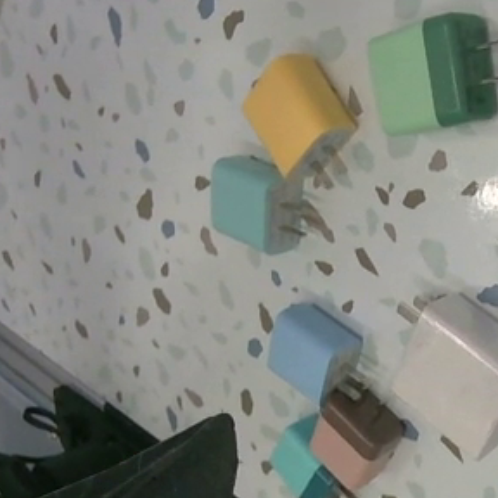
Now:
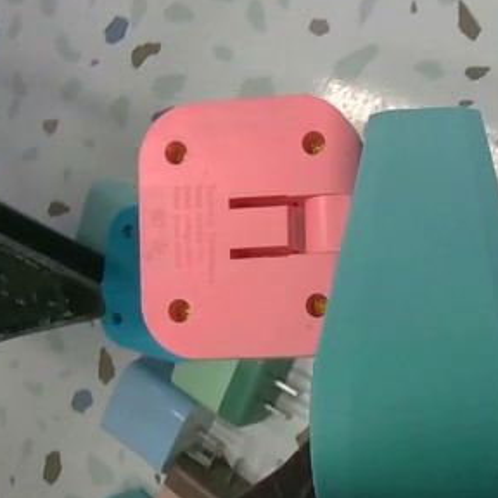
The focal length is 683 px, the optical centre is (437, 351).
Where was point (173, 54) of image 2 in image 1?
[255, 18]
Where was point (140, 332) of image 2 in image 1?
hidden
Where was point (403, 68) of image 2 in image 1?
out of view
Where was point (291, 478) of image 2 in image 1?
on the gripper
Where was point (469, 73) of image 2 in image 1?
out of view
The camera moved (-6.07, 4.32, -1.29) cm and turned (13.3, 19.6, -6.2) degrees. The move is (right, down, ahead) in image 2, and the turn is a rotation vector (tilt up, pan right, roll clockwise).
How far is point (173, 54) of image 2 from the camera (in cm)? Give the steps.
Same point in image 1: (255, 18)
Lens distortion: small
Corrected for the turn = (255, 18) rotated by (-13.3, -19.6, 6.2) degrees = (33, 133)
Disparity in x = 33 - 173 = -140 px
Pixels from centre = 33 - 437 = -404 px
Depth = (focal length * move right - pixels from centre * move ahead) / disparity = (683 * (-6.07) - (-404) * (-1.29)) / (-140) = (-4145.81 - 521.16) / (-140) = -4666.97 / (-140) = 33.3 cm
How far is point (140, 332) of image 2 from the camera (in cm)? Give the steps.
Same point in image 1: hidden, so can't triangulate
Depth ~ 30.0 cm
